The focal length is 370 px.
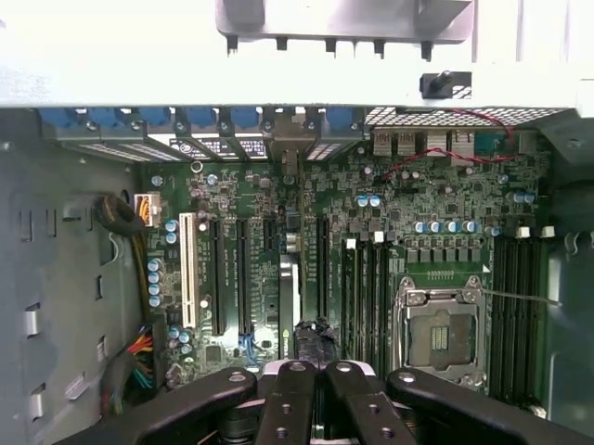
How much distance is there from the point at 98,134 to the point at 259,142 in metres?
0.076

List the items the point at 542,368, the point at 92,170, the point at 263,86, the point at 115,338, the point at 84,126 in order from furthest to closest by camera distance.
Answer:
the point at 542,368, the point at 115,338, the point at 92,170, the point at 84,126, the point at 263,86

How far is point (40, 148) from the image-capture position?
0.168m

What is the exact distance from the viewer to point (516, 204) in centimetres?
29.2

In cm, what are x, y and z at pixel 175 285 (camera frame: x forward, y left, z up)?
(28.2, 9.3, -4.5)

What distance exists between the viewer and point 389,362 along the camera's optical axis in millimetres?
294

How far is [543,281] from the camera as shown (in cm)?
29.6

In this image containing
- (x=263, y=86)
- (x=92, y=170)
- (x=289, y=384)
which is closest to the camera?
(x=289, y=384)

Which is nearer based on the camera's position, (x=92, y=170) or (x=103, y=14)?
(x=92, y=170)

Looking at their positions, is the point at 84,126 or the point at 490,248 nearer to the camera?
the point at 84,126

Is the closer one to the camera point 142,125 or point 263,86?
point 263,86

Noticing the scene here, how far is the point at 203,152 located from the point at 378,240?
13.7 cm

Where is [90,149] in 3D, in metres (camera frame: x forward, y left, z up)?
(0.195, 0.111, 0.042)

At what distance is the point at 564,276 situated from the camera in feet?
0.937

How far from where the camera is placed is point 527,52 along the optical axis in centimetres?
30.3

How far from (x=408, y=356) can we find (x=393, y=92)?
0.230 m

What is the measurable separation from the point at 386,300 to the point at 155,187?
0.655 feet

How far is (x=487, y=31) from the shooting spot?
300 mm

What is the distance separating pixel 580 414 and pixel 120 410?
32.4 centimetres

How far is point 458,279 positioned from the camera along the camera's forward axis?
0.293 m

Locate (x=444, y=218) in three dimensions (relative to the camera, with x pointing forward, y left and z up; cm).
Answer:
(28.9, -11.7, 0.7)

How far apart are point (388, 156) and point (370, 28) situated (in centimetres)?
10.6

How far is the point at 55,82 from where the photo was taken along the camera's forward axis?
12.6 cm
